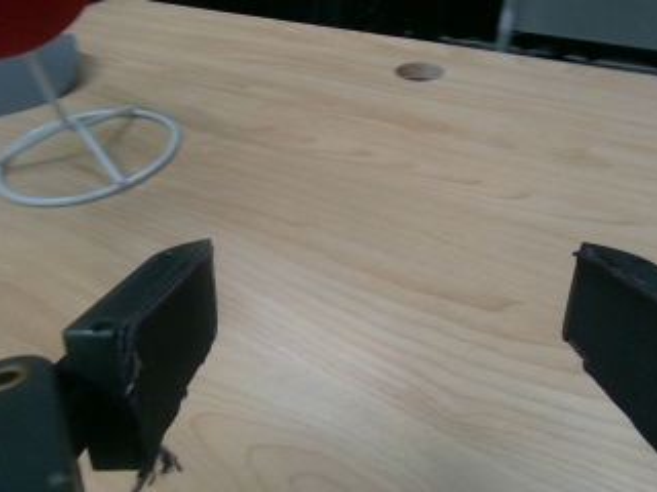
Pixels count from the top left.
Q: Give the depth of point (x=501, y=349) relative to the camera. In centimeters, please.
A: about 21.1 centimeters
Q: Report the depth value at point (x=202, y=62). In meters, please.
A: about 0.498 meters
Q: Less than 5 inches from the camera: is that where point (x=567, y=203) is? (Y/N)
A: N
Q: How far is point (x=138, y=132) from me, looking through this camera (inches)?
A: about 15.2 inches
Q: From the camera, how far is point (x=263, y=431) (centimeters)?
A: about 19.0 centimeters
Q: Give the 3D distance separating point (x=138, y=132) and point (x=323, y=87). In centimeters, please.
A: about 17.5 centimeters
